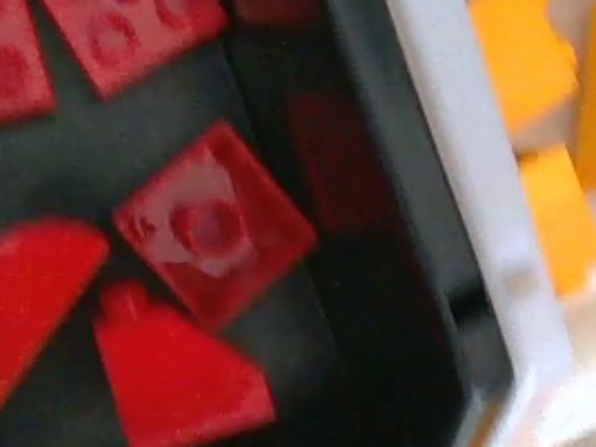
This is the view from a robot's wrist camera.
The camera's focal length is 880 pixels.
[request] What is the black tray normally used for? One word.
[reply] Storage
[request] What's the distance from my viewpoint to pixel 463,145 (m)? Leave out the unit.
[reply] 0.138
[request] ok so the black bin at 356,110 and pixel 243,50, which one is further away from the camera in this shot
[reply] pixel 243,50
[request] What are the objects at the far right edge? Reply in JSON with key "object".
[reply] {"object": "yellow-orange toy bricks"}
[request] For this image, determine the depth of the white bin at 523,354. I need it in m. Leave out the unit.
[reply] 0.144
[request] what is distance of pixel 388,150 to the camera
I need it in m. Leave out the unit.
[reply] 0.135
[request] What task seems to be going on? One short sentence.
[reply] Toy bricks seem to be being sorted by colour into containers.
